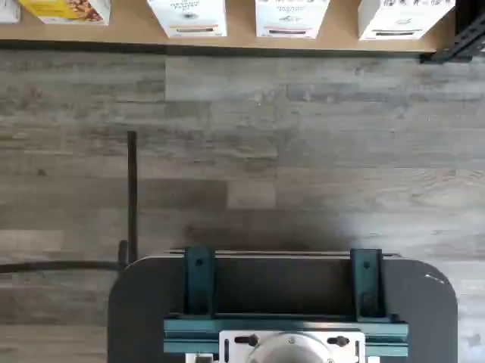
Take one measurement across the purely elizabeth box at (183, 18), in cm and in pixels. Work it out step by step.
Actual size ≈ 12.2 cm
Edges: (157, 18), (225, 18)
Apparent size = 225 - 157 = 68 px
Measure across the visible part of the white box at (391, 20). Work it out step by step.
Actual size ≈ 14.7 cm
Edges: (358, 20), (439, 20)
Apparent size = 439 - 358 = 81 px
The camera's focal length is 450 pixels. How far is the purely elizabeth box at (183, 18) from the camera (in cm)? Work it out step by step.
Distance from the camera = focal length * actual size / apparent size = 450 * 12.2 / 68 = 80.7 cm
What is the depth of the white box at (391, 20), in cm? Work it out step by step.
Distance from the camera = focal length * actual size / apparent size = 450 * 14.7 / 81 = 81.7 cm
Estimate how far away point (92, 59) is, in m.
1.005
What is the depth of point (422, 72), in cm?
99.0
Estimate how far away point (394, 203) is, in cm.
98.7
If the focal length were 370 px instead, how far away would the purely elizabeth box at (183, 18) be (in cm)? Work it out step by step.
Distance from the camera = focal length * actual size / apparent size = 370 * 12.2 / 68 = 66.4 cm
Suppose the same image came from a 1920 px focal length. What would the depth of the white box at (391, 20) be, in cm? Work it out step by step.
Distance from the camera = focal length * actual size / apparent size = 1920 * 14.7 / 81 = 348.4 cm
